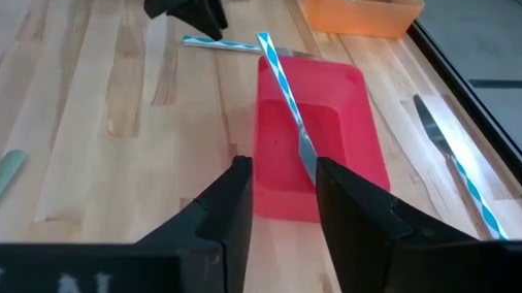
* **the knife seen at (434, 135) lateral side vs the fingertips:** right
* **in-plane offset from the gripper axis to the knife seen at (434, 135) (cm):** right: 22 / down: 12
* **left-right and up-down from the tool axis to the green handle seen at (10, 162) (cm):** left: 26 / down: 10
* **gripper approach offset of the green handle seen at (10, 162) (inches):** 8
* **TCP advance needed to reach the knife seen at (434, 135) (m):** 0.31
